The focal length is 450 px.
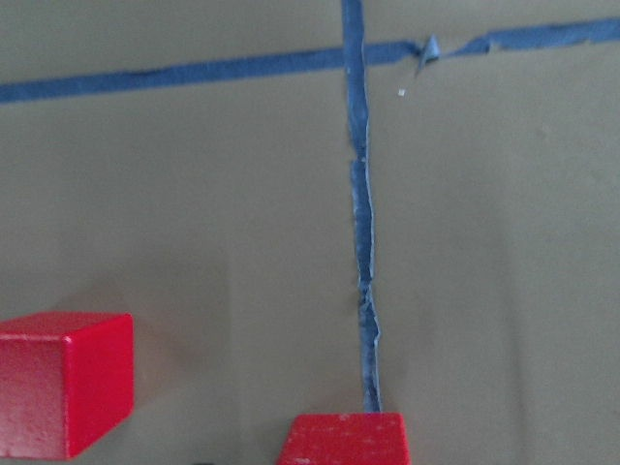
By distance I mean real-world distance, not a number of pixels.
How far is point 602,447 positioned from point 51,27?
12.92 inches

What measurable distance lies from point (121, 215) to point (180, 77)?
0.241 ft

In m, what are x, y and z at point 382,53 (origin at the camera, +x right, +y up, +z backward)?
(0.033, 0.082, -0.207)

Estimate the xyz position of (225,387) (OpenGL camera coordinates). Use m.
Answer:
(-0.041, -0.076, -0.216)

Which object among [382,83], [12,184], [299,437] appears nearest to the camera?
[299,437]

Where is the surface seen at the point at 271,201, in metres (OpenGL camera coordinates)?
(-0.019, 0.014, -0.213)

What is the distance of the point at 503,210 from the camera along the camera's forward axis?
0.201 metres

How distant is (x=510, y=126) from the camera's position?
201mm

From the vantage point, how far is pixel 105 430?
19.3 centimetres

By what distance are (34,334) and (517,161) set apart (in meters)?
0.214

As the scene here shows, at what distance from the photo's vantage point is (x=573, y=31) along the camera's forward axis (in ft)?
0.648

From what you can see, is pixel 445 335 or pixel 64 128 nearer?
pixel 445 335

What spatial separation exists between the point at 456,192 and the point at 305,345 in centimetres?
9.9

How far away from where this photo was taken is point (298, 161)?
0.212 meters

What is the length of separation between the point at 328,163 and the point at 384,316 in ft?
0.248

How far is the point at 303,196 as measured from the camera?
211 mm

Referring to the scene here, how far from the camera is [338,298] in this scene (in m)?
0.209

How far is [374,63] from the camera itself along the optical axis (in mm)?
208

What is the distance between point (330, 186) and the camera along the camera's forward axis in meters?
0.210

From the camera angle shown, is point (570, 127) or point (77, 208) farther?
point (77, 208)

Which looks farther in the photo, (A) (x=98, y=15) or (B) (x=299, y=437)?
(A) (x=98, y=15)

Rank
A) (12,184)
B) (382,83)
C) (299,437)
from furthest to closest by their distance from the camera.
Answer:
1. (12,184)
2. (382,83)
3. (299,437)

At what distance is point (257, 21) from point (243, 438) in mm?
199
